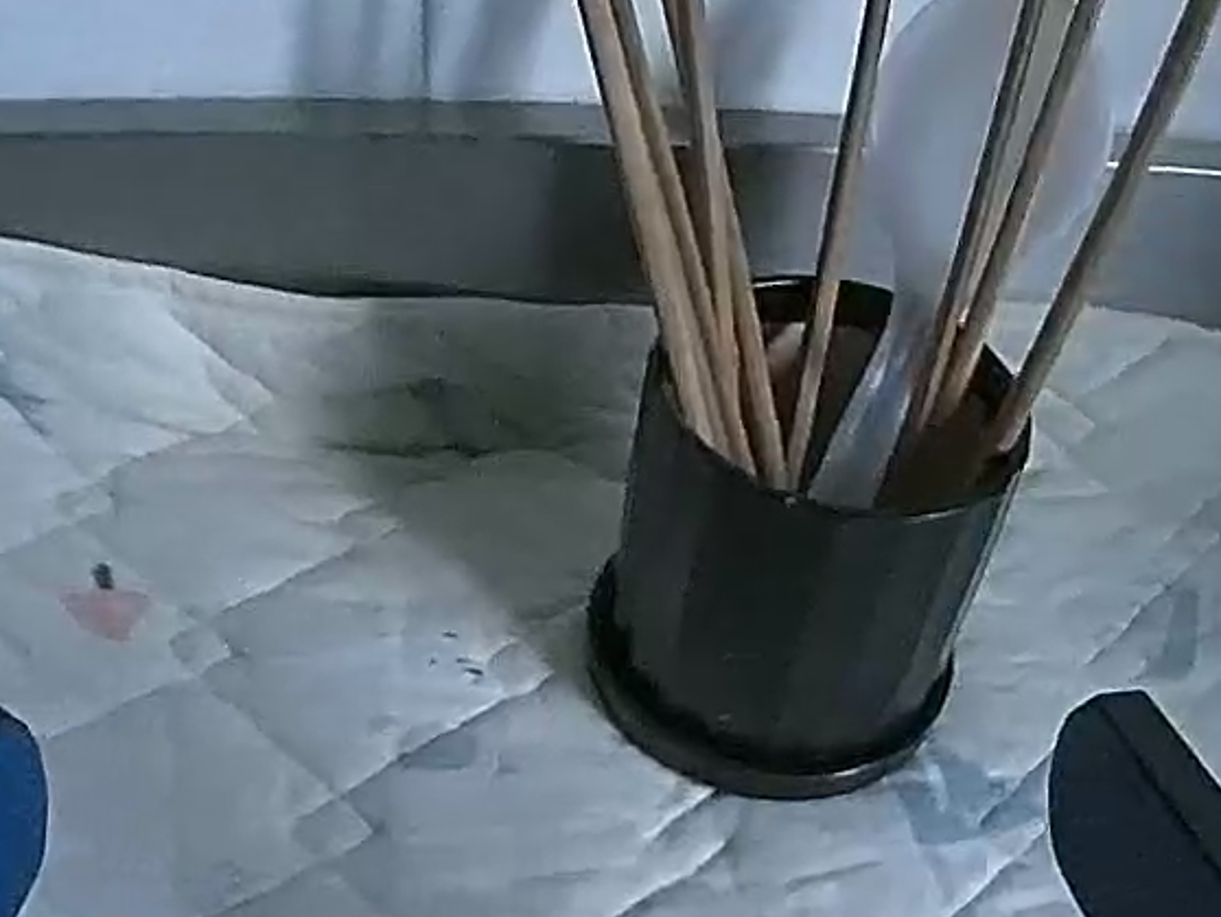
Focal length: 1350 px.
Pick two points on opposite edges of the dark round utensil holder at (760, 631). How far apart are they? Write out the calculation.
Actual size ≈ 9.6 cm
Edges: (616, 549), (956, 633)
Size in the image = √((956 - 616)² + (633 - 549)²) = 350 px
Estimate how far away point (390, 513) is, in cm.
45.1
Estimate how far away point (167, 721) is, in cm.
37.1
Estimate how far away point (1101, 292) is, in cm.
48.9
